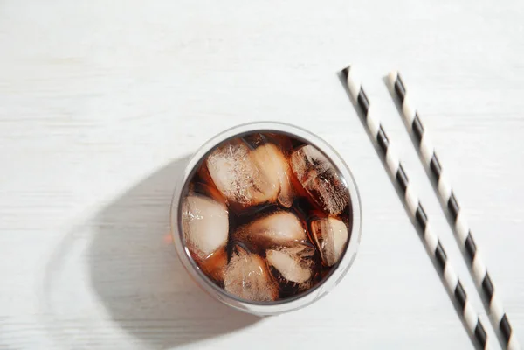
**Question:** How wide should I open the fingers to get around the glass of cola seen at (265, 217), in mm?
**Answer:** approximately 84 mm

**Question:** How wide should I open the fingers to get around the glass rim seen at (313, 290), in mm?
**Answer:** approximately 85 mm

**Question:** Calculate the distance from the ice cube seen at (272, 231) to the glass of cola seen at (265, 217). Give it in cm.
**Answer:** approximately 0.7 cm

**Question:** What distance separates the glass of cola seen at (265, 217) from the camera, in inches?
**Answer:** approximately 15.2 in

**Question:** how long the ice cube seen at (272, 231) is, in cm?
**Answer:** approximately 3.0 cm

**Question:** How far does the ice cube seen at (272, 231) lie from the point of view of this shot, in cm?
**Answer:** approximately 38.5 cm

